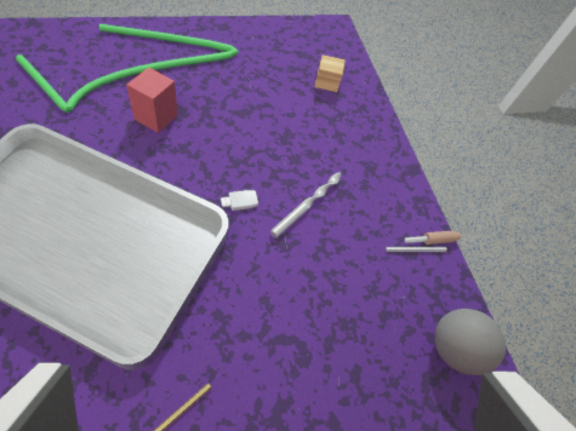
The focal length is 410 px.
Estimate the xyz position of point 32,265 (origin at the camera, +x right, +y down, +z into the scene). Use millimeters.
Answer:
(-172, 34, 265)

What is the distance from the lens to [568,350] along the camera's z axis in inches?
52.67

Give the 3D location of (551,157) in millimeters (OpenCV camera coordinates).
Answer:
(1094, -242, 1790)

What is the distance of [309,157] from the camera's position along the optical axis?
0.36 metres

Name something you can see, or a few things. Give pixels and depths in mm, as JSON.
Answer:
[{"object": "plug", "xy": [240, 200], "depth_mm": 315}, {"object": "tray", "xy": [73, 241], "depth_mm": 278}, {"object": "ball", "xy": [469, 342], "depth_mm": 251}]

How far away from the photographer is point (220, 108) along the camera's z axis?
0.37m

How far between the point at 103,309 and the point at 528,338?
4.649 feet

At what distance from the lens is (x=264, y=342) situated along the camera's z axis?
26.7 cm

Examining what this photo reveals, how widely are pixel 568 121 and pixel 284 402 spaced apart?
217.1 cm

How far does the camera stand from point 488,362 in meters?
0.25

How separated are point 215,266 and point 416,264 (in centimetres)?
15.0

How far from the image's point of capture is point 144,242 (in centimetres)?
28.6

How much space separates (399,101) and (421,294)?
168.9cm

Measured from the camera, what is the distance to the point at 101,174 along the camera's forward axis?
0.31 m

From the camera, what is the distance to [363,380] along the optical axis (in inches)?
10.44

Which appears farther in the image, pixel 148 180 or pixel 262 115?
pixel 262 115
